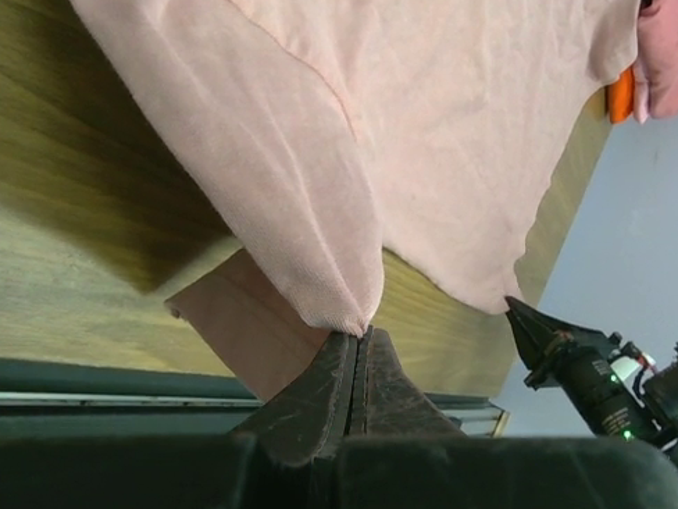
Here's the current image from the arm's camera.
the spot at pixel (506, 365) camera distance - 0.818 meters
the spot at pixel (525, 237) depth from viewpoint - 0.683 meters
the spot at pixel (399, 138) depth from viewpoint - 0.369 meters
the spot at pixel (489, 281) depth (from camera) - 0.588 meters
the spot at pixel (45, 424) depth (from camera) - 0.238 meters
the spot at pixel (477, 153) depth value - 0.470 meters
distance from camera to the spot at pixel (168, 171) - 0.245 meters
